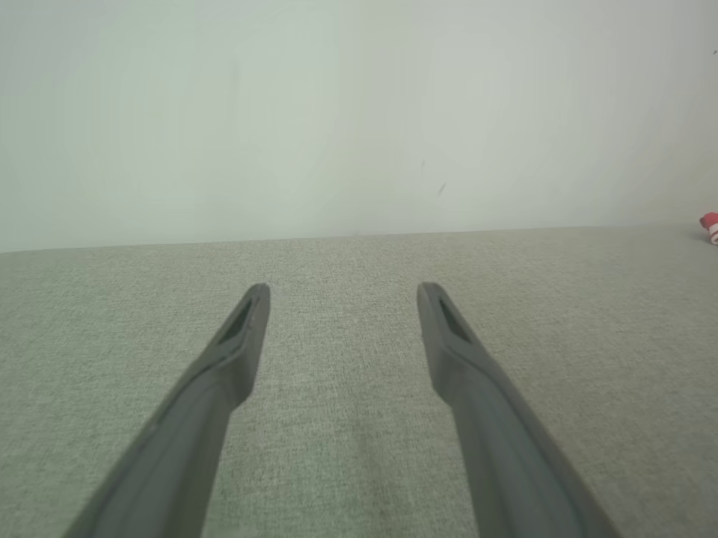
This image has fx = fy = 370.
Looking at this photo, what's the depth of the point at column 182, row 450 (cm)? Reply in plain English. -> The point at column 182, row 450 is at a depth of 5.8 cm.
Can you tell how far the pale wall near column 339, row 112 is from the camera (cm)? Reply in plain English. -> The distance from the camera to the pale wall near column 339, row 112 is 43.9 cm.
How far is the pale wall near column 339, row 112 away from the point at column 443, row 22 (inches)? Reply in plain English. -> A straight line from the pale wall near column 339, row 112 to the point at column 443, row 22 would be 6.0 in long.
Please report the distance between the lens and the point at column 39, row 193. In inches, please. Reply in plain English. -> The range from the camera to the point at column 39, row 193 is 15.8 in.
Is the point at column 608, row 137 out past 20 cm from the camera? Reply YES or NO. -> YES
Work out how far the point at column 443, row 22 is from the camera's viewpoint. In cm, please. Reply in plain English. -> The camera is separated from the point at column 443, row 22 by 42.0 cm.
